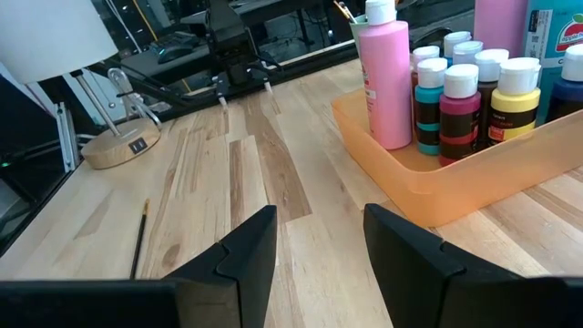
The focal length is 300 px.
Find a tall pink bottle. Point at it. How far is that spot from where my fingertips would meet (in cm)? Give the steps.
Where the fingertips would meet: pixel (325, 214), depth: about 10.9 cm
Tall pink bottle: pixel (385, 77), depth: about 30.7 cm
Forward = object depth - fingertip depth = 30.7 - 10.9 = 19.8 cm
Right of the fingertips: about 8.2 cm
Down from the fingertips: about -10.9 cm
Total distance = sqrt(forward^2 + right^2 + down^2) = sqrt(19.8^2 + 8.2^2 + (-10.9)^2) = 24.0 cm
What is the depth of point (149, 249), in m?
0.322
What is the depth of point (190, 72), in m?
0.955
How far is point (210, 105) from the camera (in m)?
0.680
